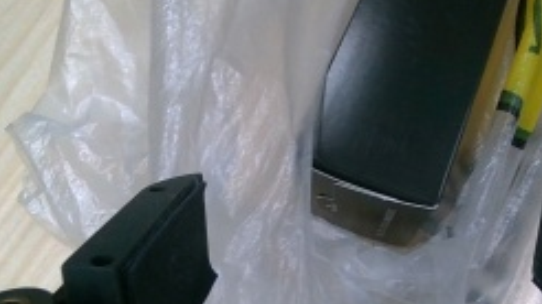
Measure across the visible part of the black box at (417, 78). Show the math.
Physical span ≈ 5.2 cm
Edge pixels: (337, 51), (485, 102)
Span in pixels = √((485 - 337)² + (102 - 51)²) = 157 px
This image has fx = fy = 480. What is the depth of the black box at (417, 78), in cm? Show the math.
Distance from the camera = focal length × physical span / span in pixels = 480 × 5.2 / 157 = 15.9 cm
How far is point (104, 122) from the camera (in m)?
0.21
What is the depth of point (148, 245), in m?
0.07
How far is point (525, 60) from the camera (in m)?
0.15
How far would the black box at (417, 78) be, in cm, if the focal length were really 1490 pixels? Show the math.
Distance from the camera = focal length × physical span / span in pixels = 1490 × 5.2 / 157 = 49.4 cm
